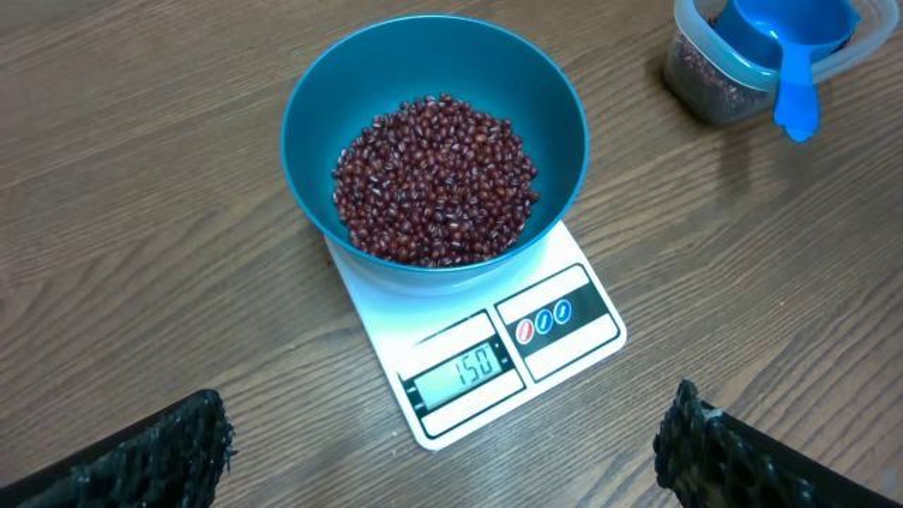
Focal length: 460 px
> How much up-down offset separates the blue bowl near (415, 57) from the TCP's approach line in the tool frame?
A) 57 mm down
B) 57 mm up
B)
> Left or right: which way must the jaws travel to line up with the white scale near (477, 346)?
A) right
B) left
A)
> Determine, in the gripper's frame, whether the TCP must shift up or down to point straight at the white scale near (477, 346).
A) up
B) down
B)
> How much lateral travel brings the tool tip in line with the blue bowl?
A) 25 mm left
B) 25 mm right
A)
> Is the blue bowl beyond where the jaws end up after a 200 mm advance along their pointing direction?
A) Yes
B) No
A)
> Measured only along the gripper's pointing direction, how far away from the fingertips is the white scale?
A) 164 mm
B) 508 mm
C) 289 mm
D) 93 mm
A)
